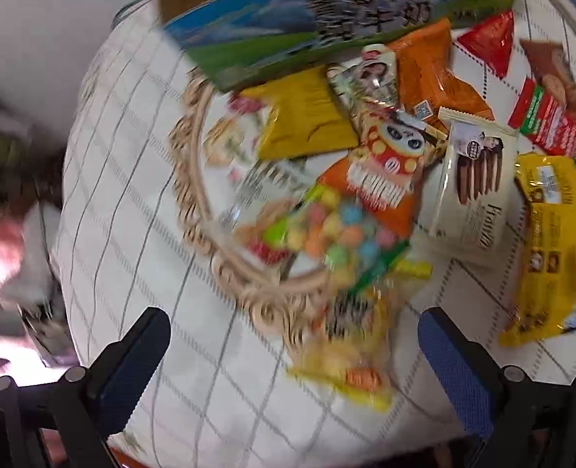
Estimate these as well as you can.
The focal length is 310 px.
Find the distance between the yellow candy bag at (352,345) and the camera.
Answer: 8.9 inches
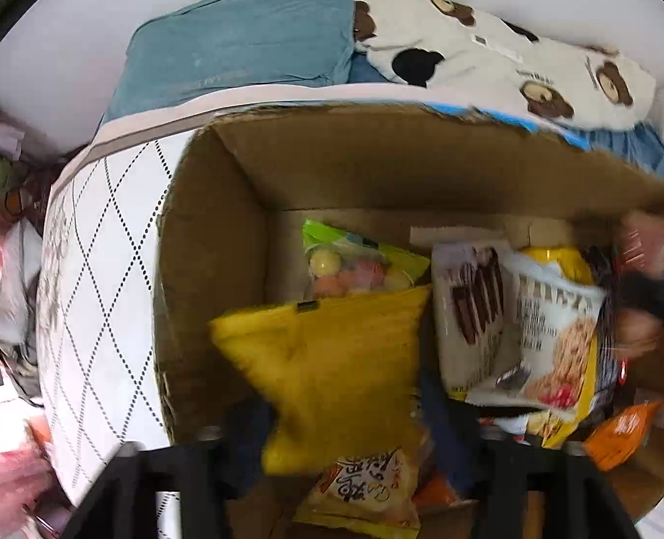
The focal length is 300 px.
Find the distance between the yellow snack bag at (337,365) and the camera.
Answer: 4.6 inches
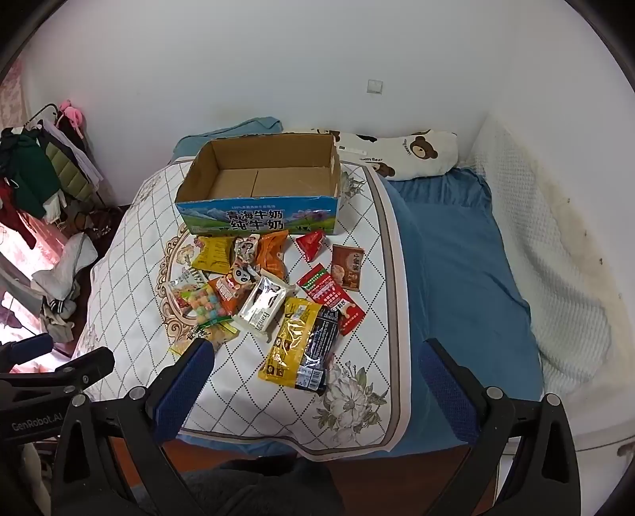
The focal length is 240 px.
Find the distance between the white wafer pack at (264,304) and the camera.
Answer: 18.3 inches
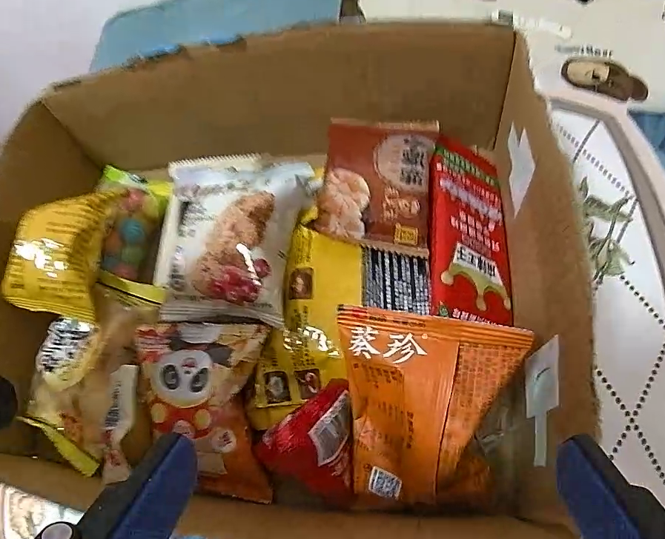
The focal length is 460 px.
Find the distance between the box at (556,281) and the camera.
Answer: 7.2 inches
